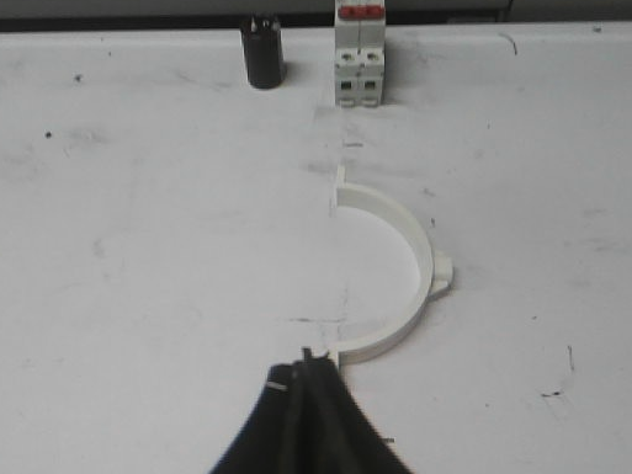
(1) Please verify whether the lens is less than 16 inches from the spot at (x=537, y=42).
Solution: No
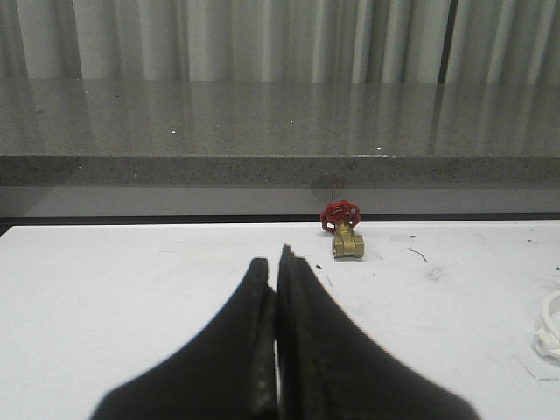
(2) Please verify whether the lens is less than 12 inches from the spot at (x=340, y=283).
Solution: No
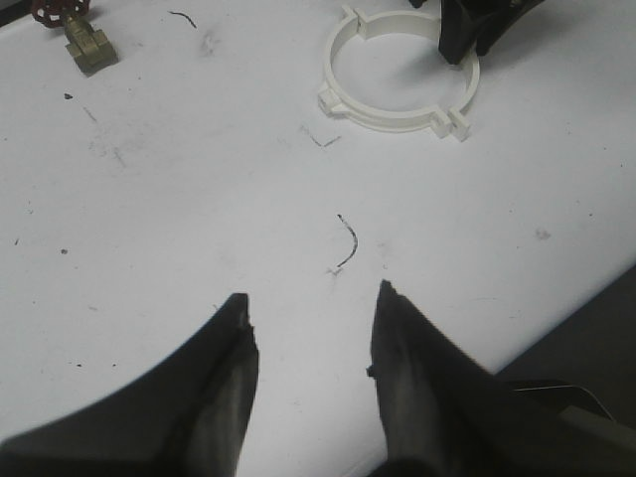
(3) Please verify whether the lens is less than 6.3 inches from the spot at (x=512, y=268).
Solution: No
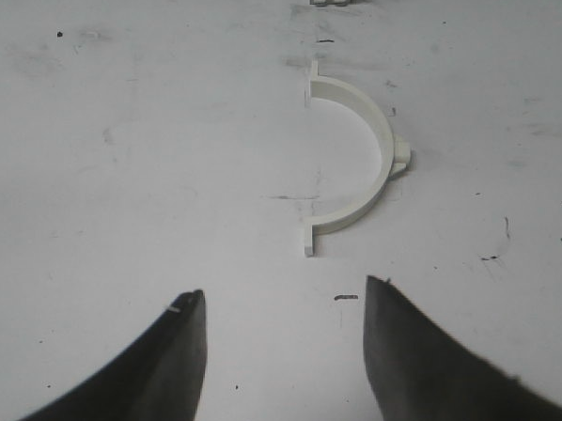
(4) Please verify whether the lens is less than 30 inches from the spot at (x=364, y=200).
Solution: Yes
